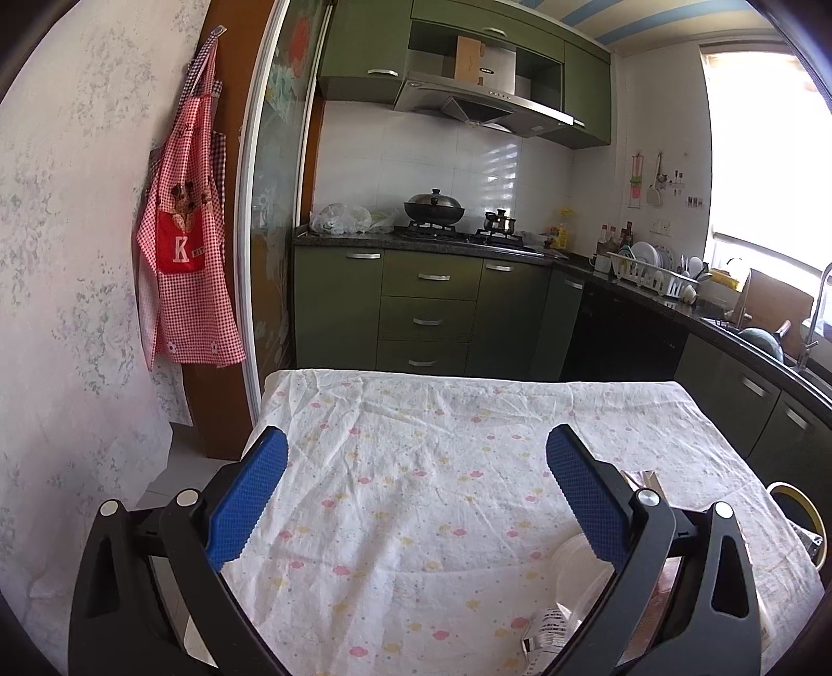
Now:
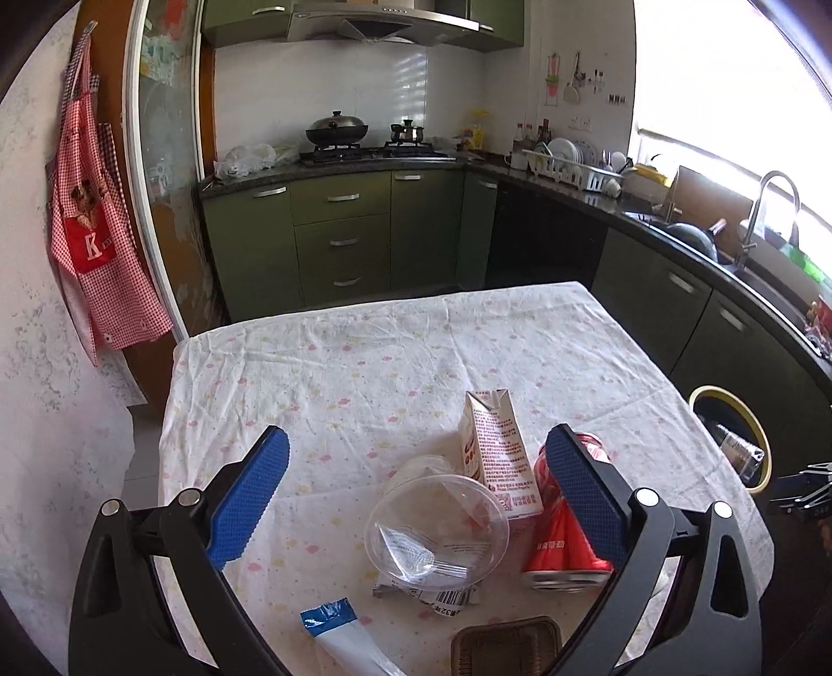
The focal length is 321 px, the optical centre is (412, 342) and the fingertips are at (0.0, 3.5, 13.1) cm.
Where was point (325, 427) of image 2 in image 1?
[457, 499]
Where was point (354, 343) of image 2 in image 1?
[484, 416]
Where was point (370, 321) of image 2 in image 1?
[501, 395]
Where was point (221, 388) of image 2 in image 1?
[327, 433]
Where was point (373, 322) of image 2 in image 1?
[504, 397]
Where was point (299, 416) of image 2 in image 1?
[426, 482]
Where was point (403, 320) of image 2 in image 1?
[532, 400]
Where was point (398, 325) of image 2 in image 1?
[527, 405]
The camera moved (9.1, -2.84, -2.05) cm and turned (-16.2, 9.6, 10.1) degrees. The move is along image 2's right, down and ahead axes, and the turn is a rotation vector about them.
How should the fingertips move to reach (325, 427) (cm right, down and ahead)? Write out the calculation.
In image 1: (457, 499)
Lens distortion: too large to triangulate
Depth ≈ 28.2 cm
Right of the camera ≈ -8.1 cm
Down from the camera ≈ 7.8 cm
From the fingertips = (right, down, depth) - fingertips = (-8.1, 7.8, 28.2) - (0.0, 3.5, 13.1) = (-8.1, 4.3, 15.1) cm
If I closed now, would that point be between the fingertips? no
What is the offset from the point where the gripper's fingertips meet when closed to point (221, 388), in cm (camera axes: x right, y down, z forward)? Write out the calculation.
In image 1: (327, 433)
Lens distortion: too large to triangulate
Depth ≈ 30.0 cm
Right of the camera ≈ -20.7 cm
Down from the camera ≈ 5.0 cm
From the fingertips = (right, down, depth) - fingertips = (-20.7, 5.0, 30.0) - (0.0, 3.5, 13.1) = (-20.7, 1.5, 16.9) cm
If I closed now, would that point be between the fingertips? no
